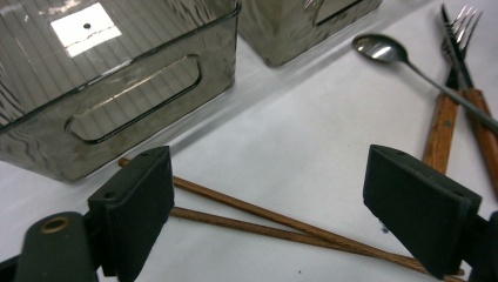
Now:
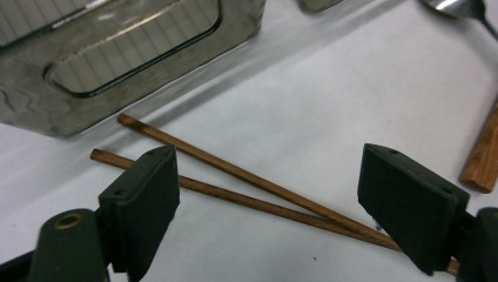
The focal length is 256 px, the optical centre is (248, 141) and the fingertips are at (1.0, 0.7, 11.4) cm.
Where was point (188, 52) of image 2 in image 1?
[176, 103]
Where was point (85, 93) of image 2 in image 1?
[94, 140]
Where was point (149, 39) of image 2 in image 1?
[144, 96]
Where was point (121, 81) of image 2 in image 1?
[122, 130]
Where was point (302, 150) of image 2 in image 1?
[278, 176]
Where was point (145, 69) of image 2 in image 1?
[141, 119]
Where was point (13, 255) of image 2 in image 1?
out of view
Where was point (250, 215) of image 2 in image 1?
[237, 236]
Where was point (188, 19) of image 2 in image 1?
[175, 78]
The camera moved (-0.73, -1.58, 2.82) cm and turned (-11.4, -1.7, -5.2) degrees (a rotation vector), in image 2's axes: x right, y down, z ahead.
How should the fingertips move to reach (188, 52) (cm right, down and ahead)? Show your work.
Match in image 1: (176, 103)
Lens distortion: small
Without the rotation = (176, 103) rotated by (11.4, 1.7, 5.2) degrees = (187, 43)
Disparity in y = 43 - 52 = -9 px, too small to triangulate
Depth ~ 14.5 cm
Right of the camera = (x - centre x) * depth / focal length = (188 - 248) * 14.5 / 256 = -3.4 cm
Down from the camera = (y - centre y) * depth / focal length = (52 - 141) * 14.5 / 256 = -5.0 cm
Offset = (right, down, depth) - fingertips = (-3.4, -5.0, 14.5) - (1.0, 0.7, 11.4) = (-4.4, -5.7, 3.1) cm
Between the fingers? no
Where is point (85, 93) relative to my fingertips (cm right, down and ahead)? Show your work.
Match in image 1: (94, 140)
Lens distortion: small
Without the rotation = (94, 140) rotated by (11.4, 1.7, 5.2) degrees = (103, 75)
Disparity in x = 103 - 85 = 18 px
Pixels from centre = 103 - 248 = -145 px
Depth = (focal length * move right - pixels from centre * move ahead) / disparity = (256 * (-0.73) - (-145) * 2.82) / 18 = (-186.88 - (-408.9)) / 18 = 222.02 / 18 = 12.3 cm
Right of the camera ~ -8.0 cm
Down from the camera ~ -2.3 cm
Offset = (right, down, depth) - fingertips = (-8.0, -2.3, 12.3) - (1.0, 0.7, 11.4) = (-9.0, -3.0, 0.9) cm
Between the fingers? no
